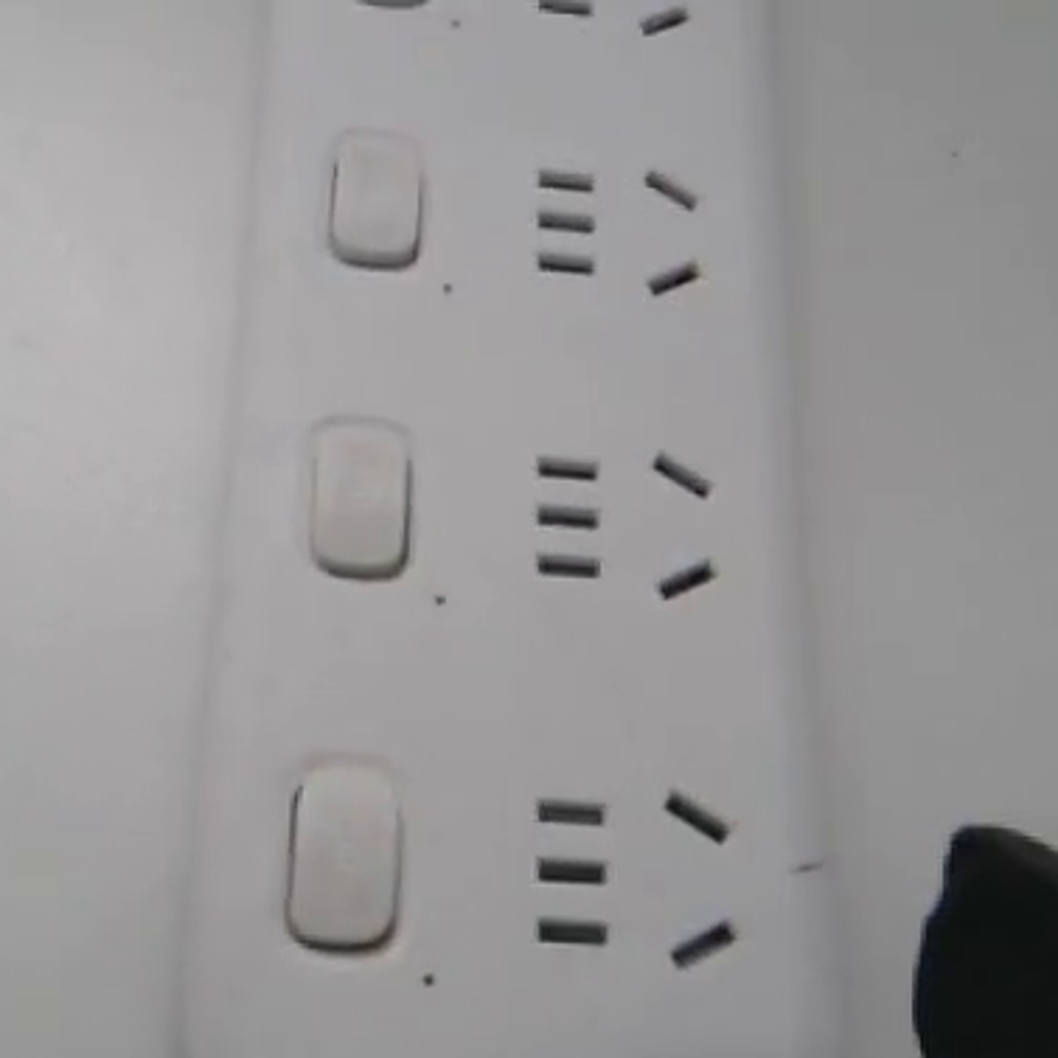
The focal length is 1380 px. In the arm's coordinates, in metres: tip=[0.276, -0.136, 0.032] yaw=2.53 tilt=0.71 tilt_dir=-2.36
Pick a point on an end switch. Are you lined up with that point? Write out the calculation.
End switch: pixel (340, 857)
Where the gripper would land if lowered vertically: (349, 996)
Offset right in the image: about -0.001 m
Offset up in the image: about 0.014 m
Image right, in the arm's axes = (cos(yaw), sin(yaw)) = (cos(2.53), sin(2.53)) = (-0.819, 0.574)
Image up, in the arm's axes = (-sin(yaw), cos(yaw)) = (-0.574, -0.819)
Move = offset right * image right + offset up * image up = -0.001 * (-0.819, 0.574) + 0.014 * (-0.574, -0.819) = (-0.007, -0.012) m
New position = tip + move = (0.276, -0.136) + (-0.007, -0.012) = (0.269, -0.148) m
Length of the move = sqrt((-0.007)^2 + (-0.012)^2) = 0.014 m
Lined up (within 0.02 m)? 0.014 < 0.02, so yes
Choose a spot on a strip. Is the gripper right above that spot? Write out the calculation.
Strip: pixel (514, 705)
Where the gripper would land if lowered vertically: (349, 996)
Offset right in the image: about 0.018 m
Offset up in the image: about 0.031 m
Image right, in the arm's axes = (cos(yaw), sin(yaw)) = (cos(2.53), sin(2.53)) = (-0.819, 0.574)
Image up, in the arm's axes = (-sin(yaw), cos(yaw)) = (-0.574, -0.819)
Move = offset right * image right + offset up * image up = 0.018 * (-0.819, 0.574) + 0.031 * (-0.574, -0.819) = (-0.033, -0.015) m
New position = tip + move = (0.276, -0.136) + (-0.033, -0.015) = (0.243, -0.151) m
Length of the move = sqrt((-0.033)^2 + (-0.015)^2) = 0.036 m
Lined up (within 0.02 m)? 0.036 >= 0.02, so no
